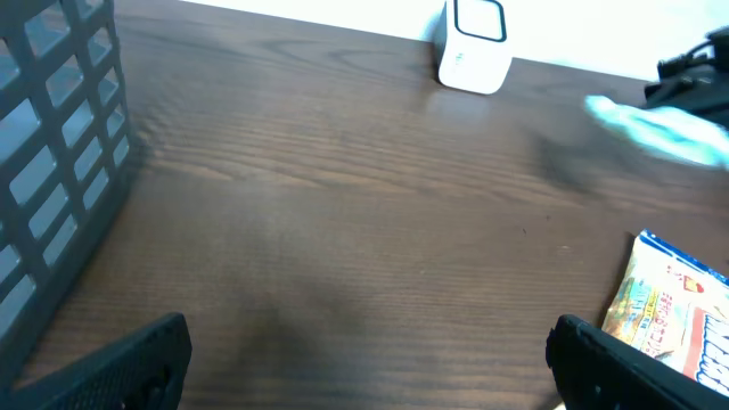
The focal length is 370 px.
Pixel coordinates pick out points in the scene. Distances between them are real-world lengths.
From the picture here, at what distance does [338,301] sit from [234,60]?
318 mm

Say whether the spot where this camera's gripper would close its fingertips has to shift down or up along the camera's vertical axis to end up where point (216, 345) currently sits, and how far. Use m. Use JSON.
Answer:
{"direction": "down", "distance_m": 0.047}

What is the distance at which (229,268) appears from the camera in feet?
0.813

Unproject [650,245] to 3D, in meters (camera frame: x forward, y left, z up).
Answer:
(0.329, -0.256, -0.035)

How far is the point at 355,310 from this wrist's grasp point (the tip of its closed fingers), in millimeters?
157

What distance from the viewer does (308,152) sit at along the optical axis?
1.127 feet

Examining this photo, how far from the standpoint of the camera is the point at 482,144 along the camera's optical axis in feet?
1.372

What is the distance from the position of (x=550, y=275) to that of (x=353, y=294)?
17.1cm

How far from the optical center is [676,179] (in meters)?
0.461

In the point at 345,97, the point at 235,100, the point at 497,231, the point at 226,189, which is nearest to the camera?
the point at 226,189

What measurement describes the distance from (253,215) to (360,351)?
12.8 centimetres

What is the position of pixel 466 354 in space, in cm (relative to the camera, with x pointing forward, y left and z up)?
(24.3, -6.6, -9.8)

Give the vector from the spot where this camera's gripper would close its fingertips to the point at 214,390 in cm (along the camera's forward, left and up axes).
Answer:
(10.3, 8.1, -6.5)

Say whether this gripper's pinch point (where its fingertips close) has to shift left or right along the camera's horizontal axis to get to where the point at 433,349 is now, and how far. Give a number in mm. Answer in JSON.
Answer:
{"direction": "right", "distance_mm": 45}

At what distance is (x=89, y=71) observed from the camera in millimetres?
192

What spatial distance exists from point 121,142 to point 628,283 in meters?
0.390

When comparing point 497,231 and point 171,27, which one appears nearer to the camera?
point 497,231

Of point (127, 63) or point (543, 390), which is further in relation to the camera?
point (127, 63)

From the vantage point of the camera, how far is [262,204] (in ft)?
0.955

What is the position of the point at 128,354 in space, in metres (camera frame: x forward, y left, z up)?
(0.072, 0.047, -0.029)

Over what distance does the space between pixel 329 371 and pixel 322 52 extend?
0.401 m

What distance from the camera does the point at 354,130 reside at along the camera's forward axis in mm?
383

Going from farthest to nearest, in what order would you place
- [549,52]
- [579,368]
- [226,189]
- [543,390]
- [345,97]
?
[549,52]
[345,97]
[226,189]
[543,390]
[579,368]

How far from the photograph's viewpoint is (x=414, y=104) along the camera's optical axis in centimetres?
44.4

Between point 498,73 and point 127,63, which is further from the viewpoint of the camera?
point 498,73

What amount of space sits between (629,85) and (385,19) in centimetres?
44.9

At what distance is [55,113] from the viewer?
0.168m
